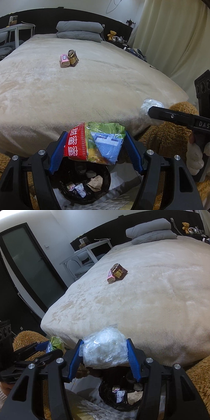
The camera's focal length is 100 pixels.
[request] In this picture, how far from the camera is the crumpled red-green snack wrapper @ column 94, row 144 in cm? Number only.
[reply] 9.3
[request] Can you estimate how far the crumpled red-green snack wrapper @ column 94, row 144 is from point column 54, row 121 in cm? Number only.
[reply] 12.2
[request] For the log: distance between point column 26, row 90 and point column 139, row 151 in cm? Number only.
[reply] 26.1
